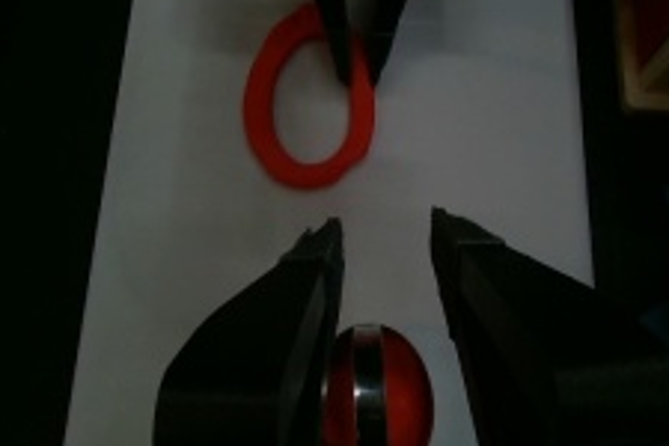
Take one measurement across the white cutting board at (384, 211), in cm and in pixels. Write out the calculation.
True span ≈ 24.8 cm
Endpoints: (107, 169), (586, 243)
Apparent span = √((586 - 107)² + (243 - 169)²) = 485 px
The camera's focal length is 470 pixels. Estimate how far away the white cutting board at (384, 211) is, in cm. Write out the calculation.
Depth = focal length × true span / apparent span = 470 × 24.8 / 485 = 24.0 cm
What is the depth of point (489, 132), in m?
0.244
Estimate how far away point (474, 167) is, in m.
0.240
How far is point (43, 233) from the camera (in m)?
0.238
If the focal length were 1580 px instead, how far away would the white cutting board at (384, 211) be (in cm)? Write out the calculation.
Depth = focal length × true span / apparent span = 1580 × 24.8 / 485 = 80.8 cm
